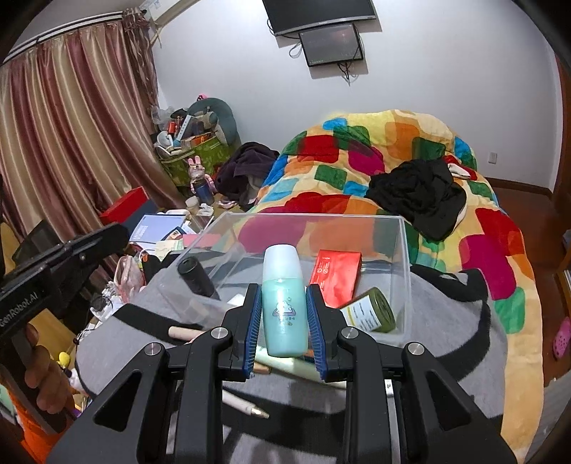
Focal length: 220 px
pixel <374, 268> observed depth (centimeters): 27.0
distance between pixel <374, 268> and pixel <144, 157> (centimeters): 193.3
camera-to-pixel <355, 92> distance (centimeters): 126.1
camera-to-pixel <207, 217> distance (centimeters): 101.8
